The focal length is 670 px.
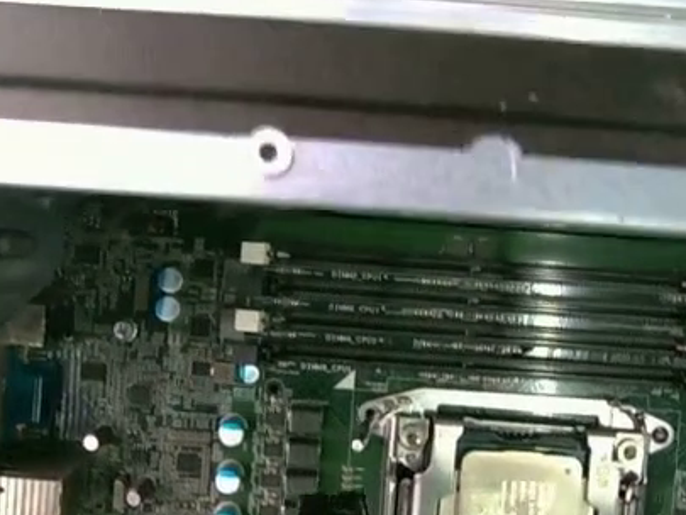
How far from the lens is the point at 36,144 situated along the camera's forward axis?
6.7 cm

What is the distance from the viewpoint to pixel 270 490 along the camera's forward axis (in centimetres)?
21.8

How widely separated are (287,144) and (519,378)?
0.574 feet

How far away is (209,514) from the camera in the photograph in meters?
0.217

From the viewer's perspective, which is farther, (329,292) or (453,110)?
(329,292)

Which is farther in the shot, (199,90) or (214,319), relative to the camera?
(214,319)

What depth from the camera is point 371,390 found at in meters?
0.221

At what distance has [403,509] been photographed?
0.713 feet

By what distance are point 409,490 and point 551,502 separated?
0.045 metres

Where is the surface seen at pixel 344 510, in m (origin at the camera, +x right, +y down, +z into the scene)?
(0.000, 0.055, 0.146)

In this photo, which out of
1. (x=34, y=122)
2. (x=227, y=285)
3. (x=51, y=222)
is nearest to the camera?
(x=34, y=122)

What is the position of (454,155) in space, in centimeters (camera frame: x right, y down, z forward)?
(1.1, -1.1, 7.0)

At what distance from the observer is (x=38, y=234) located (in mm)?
149

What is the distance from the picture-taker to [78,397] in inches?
8.42

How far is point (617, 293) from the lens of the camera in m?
0.225

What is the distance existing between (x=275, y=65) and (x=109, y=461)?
184 mm

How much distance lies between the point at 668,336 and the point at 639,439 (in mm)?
35

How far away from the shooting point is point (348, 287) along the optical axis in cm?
21.8

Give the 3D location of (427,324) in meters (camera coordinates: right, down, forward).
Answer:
(0.027, 0.022, 0.221)

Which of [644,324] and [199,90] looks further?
[644,324]

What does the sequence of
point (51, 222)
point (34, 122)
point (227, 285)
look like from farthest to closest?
point (227, 285), point (51, 222), point (34, 122)

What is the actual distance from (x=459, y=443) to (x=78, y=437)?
0.124 meters
